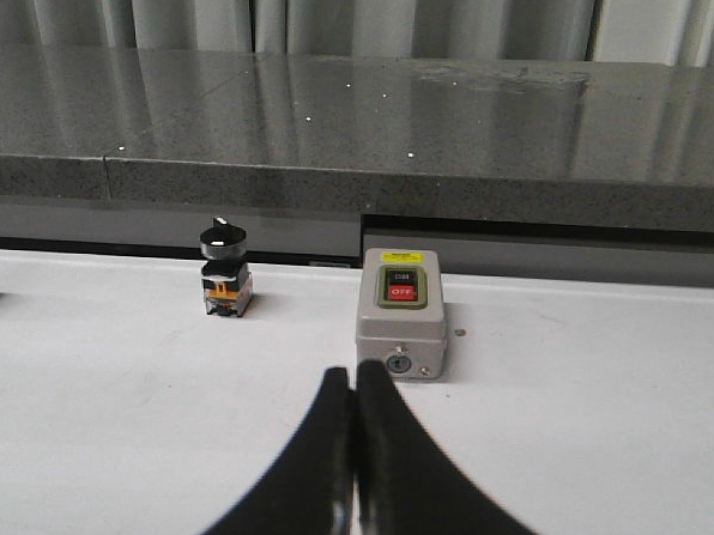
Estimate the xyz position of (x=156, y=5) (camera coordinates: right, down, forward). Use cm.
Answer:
(-35.1, -45.9, 102.3)

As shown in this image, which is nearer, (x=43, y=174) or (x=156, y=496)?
(x=156, y=496)

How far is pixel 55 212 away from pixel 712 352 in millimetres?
555

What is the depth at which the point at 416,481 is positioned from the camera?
74 millimetres

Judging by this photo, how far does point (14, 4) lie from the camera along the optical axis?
106.9 centimetres

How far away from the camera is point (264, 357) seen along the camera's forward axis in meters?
0.421

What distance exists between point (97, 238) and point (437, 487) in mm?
544

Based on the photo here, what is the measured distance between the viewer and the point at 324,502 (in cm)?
7.0

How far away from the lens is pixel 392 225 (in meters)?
0.528

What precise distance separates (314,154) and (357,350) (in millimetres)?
208

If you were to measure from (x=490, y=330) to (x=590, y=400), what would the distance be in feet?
0.295

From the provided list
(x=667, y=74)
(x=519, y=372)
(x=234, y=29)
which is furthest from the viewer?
(x=234, y=29)

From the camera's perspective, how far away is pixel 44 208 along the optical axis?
539 mm

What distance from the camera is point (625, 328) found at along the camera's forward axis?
0.461 meters

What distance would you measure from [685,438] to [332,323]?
24.3 centimetres

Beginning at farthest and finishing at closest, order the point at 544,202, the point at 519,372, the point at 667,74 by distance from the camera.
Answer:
1. the point at 667,74
2. the point at 544,202
3. the point at 519,372

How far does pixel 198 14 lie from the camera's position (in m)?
1.020

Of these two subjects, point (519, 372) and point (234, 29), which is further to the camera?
point (234, 29)

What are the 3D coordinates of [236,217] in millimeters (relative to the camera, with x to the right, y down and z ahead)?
(-108, -45, 527)

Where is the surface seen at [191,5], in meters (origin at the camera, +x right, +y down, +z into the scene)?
(-0.293, -0.464, 1.032)

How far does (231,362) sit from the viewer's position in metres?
0.414

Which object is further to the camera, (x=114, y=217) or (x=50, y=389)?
(x=114, y=217)

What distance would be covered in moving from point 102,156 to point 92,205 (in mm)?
50
